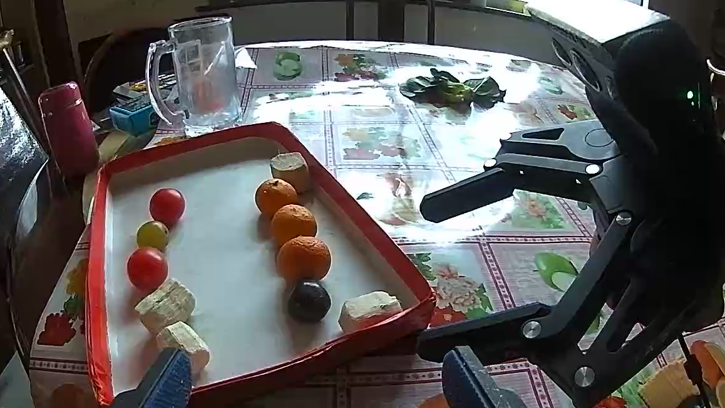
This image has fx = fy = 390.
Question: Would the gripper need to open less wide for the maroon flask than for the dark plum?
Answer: no

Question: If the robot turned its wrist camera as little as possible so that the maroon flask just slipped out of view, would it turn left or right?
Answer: right

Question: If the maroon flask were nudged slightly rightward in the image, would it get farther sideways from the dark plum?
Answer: no

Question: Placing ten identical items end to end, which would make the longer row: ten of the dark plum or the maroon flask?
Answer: the maroon flask

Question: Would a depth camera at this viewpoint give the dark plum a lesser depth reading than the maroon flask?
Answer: yes

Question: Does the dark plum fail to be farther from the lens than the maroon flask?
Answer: yes

